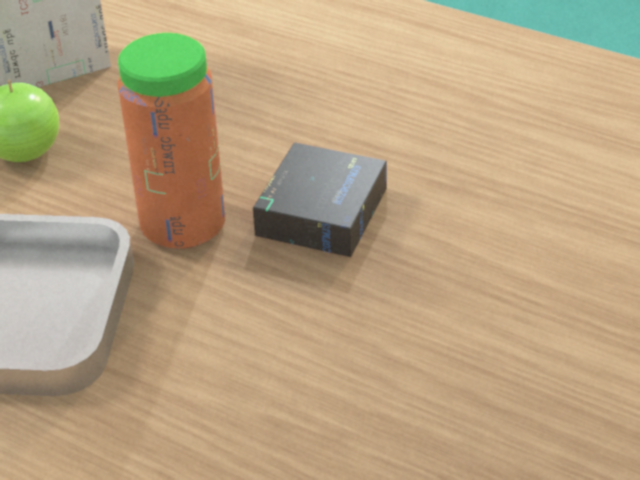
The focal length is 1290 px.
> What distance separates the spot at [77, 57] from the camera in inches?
42.5 inches
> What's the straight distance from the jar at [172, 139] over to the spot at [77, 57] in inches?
10.5 inches
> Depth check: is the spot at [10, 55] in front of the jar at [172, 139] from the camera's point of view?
no
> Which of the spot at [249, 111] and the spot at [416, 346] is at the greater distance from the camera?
the spot at [249, 111]
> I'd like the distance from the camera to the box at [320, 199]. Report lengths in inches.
36.0 inches
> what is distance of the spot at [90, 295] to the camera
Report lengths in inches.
34.7 inches
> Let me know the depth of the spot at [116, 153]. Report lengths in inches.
39.7 inches
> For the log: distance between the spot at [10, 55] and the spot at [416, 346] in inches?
17.2 inches
